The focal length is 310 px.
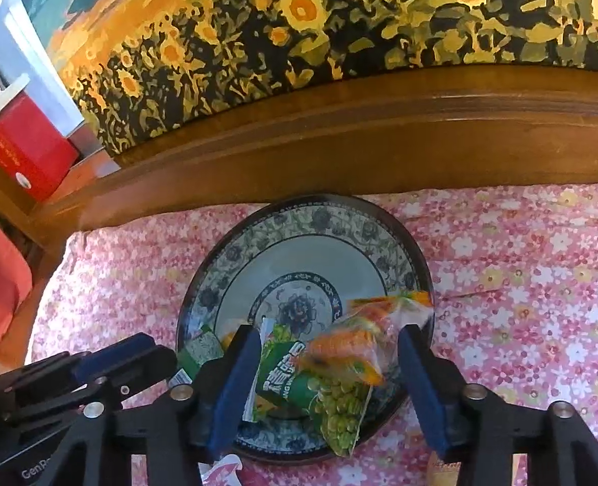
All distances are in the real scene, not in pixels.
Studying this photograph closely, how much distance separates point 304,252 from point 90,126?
11.40 inches

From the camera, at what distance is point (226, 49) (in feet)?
0.627

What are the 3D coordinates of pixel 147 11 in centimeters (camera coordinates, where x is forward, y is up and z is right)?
(17.2, 17.6, -12.2)

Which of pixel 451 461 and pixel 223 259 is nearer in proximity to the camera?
pixel 451 461

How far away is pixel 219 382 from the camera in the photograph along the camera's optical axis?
0.084 metres

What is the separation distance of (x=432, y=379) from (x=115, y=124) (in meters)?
0.346

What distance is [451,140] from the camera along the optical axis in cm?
15.6

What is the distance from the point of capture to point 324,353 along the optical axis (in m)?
0.140

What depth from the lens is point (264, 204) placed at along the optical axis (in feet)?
0.792

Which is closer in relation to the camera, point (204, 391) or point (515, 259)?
point (204, 391)

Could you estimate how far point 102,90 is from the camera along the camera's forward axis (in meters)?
0.241

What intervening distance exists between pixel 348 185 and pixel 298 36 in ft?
0.353

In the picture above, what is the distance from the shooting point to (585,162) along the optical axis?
0.126 m

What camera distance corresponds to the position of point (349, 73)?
184 mm

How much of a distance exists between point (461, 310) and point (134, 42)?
1.011ft

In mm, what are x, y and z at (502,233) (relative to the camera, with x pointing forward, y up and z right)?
(152, 6, 116)

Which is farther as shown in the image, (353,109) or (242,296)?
(242,296)
